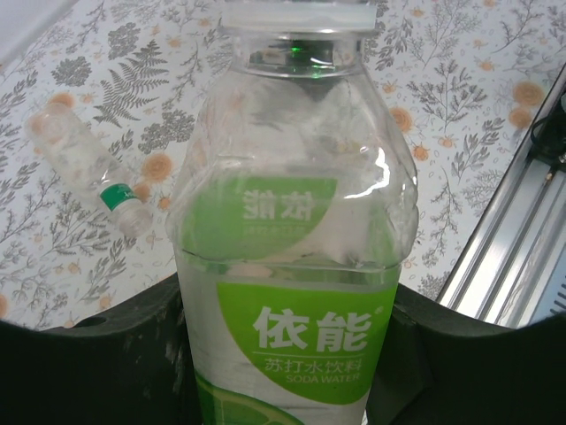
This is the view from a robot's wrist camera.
Q1. How far into the scene is the labelled bottle near (x=95, y=176), counting from the camera?
A1. Looks like 40.4 centimeters.

Q2. The green label near (x=315, y=341): how wide?
A2. Maybe 3.4 centimeters.

